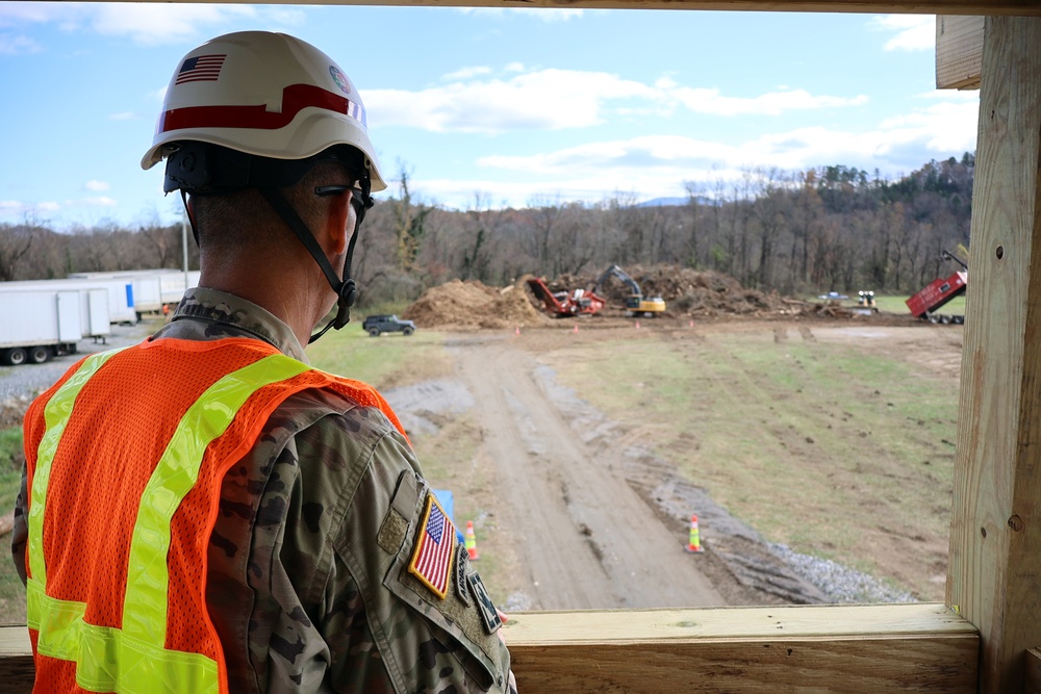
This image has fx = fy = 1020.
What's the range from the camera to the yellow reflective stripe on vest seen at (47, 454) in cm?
129 cm
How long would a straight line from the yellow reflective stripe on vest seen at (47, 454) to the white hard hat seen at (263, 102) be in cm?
53 cm
